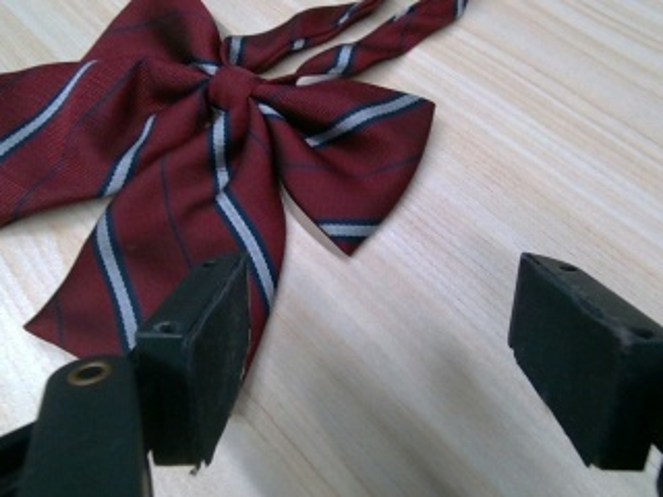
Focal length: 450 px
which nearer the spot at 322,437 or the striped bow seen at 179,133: The spot at 322,437.
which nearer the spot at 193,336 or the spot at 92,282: The spot at 193,336.
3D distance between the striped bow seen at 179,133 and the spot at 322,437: 10 cm.
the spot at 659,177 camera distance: 15 cm.
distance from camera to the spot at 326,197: 14 cm.
